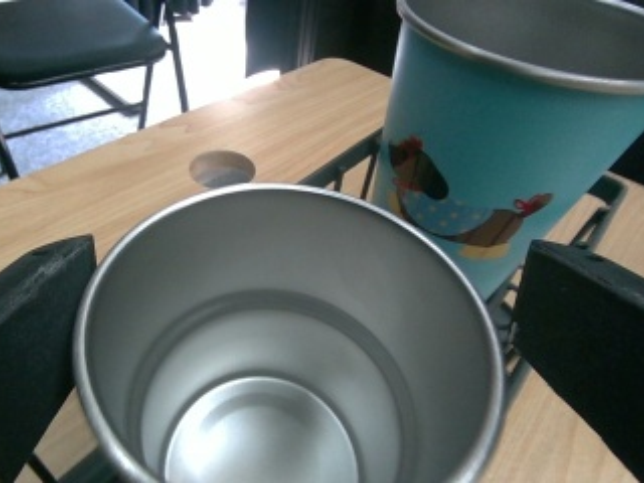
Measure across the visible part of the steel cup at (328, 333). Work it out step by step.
Real size ≈ 7.6 cm
Opposite edges: (75, 333), (494, 333)
Apparent size = 494 − 75 = 419 px
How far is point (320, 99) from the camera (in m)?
0.42
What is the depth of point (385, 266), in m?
0.10
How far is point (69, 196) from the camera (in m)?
0.30
